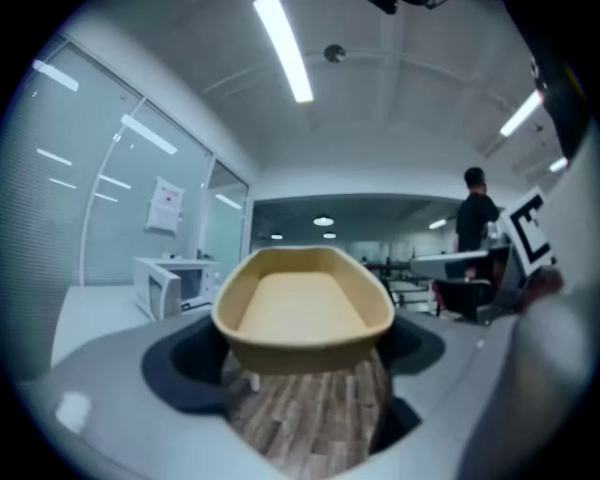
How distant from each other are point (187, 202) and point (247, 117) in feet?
6.45

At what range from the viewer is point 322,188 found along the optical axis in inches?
87.55

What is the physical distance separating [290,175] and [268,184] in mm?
438

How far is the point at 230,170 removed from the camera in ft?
6.13

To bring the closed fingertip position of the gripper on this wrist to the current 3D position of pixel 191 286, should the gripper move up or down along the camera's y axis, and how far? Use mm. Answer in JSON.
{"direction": "down", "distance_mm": 227}

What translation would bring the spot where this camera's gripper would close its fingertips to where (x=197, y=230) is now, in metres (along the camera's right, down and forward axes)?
(-1.207, -0.171, 1.300)

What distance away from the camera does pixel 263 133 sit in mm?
2490

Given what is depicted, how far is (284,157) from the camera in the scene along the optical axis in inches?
99.38

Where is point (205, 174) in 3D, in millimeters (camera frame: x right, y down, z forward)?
(-1183, -812, 1459)

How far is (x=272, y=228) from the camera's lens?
6.47 m

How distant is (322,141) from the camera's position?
2362 millimetres

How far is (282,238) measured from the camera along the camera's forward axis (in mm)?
6319

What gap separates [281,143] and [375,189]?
81.94 inches

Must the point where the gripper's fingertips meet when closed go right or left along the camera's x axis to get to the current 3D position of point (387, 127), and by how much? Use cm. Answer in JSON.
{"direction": "right", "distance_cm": 166.9}

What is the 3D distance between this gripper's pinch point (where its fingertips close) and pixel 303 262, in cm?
6.1

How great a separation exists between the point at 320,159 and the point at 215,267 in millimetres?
2395

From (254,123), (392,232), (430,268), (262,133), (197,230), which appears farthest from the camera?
(392,232)

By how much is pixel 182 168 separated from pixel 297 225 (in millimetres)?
5159

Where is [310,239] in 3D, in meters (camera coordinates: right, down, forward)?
(0.395, -0.036, 6.020)

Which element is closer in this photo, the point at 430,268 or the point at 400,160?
the point at 430,268

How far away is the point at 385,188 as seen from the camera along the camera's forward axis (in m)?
1.95

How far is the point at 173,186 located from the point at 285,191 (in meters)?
1.68

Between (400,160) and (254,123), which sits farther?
(254,123)

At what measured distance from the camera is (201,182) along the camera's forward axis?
4.624ft

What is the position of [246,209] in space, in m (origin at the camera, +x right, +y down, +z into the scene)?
(-0.961, -0.536, 2.325)

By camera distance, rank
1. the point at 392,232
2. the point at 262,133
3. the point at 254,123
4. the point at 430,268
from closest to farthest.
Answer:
the point at 430,268
the point at 254,123
the point at 262,133
the point at 392,232

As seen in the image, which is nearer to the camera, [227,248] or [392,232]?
[227,248]
